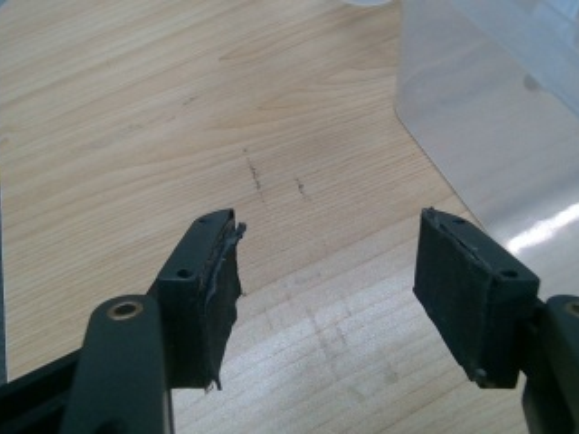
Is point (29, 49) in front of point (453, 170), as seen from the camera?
no

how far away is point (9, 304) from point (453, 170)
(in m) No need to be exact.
around 0.24m

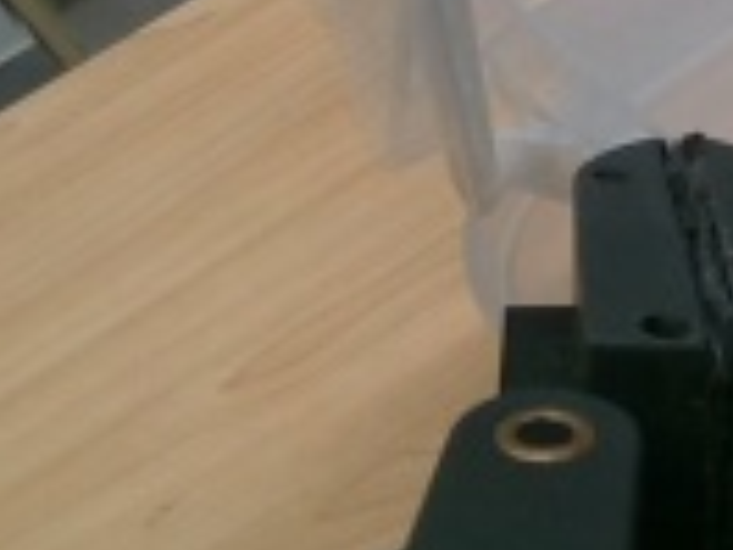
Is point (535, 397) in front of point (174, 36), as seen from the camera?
yes

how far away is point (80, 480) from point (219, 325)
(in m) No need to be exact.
around 0.06m

